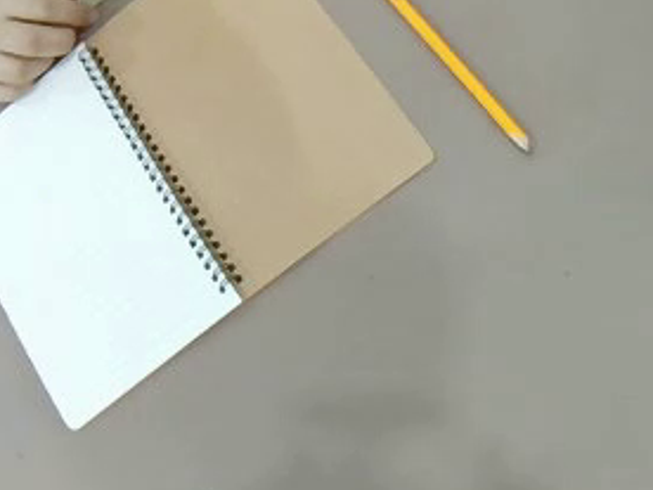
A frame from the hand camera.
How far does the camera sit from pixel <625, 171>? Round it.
46 centimetres

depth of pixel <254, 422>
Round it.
49 centimetres

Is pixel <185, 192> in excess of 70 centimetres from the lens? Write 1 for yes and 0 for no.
0

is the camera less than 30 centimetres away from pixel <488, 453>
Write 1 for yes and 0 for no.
0

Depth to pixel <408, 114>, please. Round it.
49 centimetres

